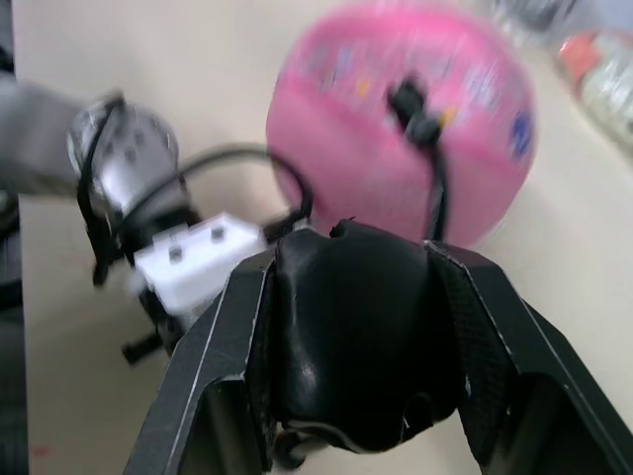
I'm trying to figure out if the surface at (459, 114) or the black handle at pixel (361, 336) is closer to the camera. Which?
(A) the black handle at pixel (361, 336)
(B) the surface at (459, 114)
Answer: A
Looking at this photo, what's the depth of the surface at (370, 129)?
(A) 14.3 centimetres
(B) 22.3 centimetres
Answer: B
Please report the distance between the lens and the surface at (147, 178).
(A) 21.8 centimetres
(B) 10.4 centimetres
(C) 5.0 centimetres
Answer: A
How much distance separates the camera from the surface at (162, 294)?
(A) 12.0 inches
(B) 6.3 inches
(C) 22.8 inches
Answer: B
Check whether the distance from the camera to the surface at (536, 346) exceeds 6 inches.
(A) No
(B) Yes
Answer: A
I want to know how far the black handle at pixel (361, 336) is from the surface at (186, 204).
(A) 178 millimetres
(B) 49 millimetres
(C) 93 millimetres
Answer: A
